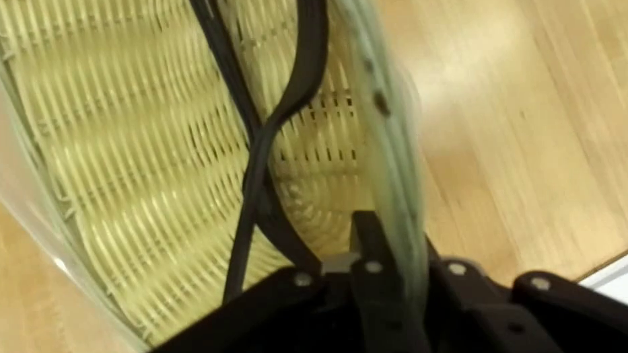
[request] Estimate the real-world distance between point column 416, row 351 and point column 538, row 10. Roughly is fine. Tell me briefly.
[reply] Roughly 26 centimetres in a straight line.
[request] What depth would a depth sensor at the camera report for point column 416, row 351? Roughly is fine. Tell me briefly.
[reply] About 9 centimetres.
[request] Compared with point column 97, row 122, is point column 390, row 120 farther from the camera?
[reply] no
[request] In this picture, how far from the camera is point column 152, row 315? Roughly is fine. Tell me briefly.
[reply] About 21 centimetres.
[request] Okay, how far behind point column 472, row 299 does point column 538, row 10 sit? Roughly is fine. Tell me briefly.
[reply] Point column 538, row 10 sits 18 centimetres further back.
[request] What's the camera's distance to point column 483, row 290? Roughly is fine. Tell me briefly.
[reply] Maybe 12 centimetres.
